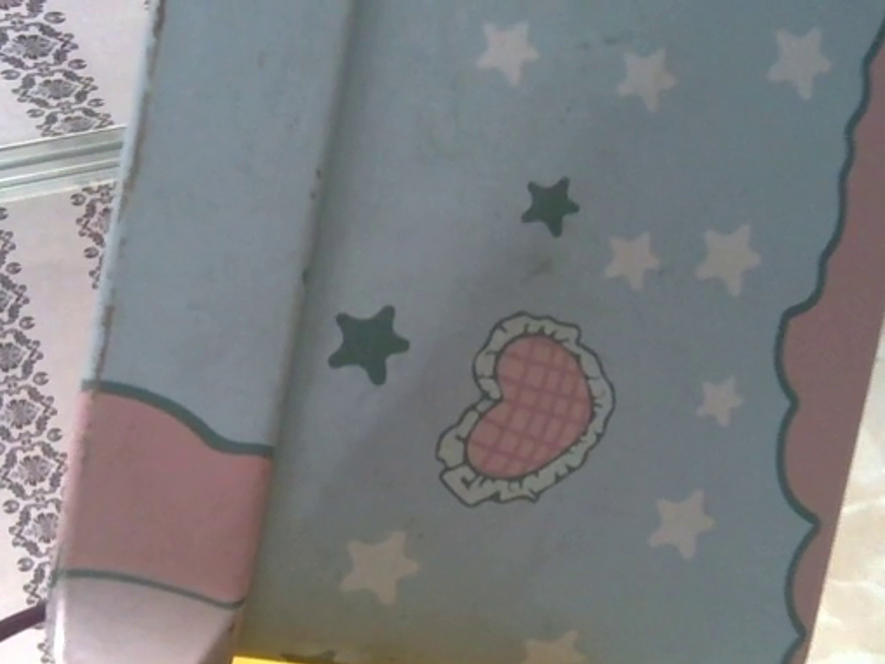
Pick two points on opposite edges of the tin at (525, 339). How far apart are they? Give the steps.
True span ~ 7.4 cm
Edge pixels: (101, 316), (873, 358)
Apparent span = sqrt((873 - 101)**2 + (358 - 316)**2) = 773 px
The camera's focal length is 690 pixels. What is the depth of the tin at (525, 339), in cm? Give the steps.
Depth = focal length * true span / apparent span = 690 * 7.4 / 773 = 6.6 cm
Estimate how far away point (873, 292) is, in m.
0.07
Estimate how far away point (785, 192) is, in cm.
6.5
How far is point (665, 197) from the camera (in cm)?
6.3
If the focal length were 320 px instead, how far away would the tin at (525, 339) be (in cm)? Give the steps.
Depth = focal length * true span / apparent span = 320 * 7.4 / 773 = 3.1 cm
